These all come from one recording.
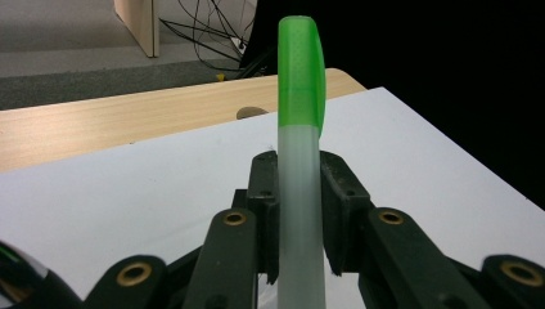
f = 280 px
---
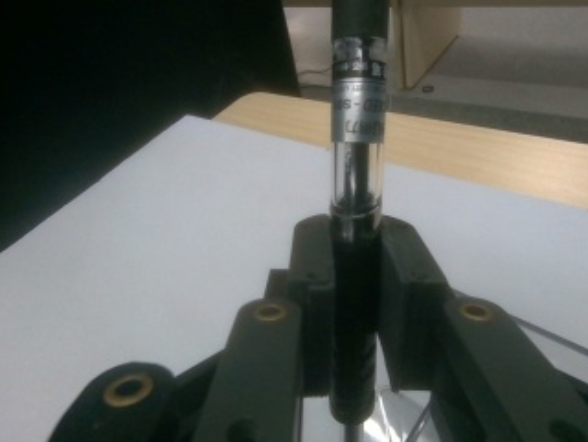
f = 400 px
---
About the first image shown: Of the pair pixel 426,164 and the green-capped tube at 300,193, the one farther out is pixel 426,164.
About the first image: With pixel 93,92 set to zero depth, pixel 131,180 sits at -100 cm.
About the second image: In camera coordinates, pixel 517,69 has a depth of 159 cm.
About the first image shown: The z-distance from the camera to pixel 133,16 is 151 cm.
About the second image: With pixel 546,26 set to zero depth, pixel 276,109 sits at -131 cm.
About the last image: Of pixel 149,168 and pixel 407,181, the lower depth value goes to pixel 407,181.
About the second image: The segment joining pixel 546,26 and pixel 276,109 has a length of 193 cm.
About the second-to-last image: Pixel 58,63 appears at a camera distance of 130 cm.
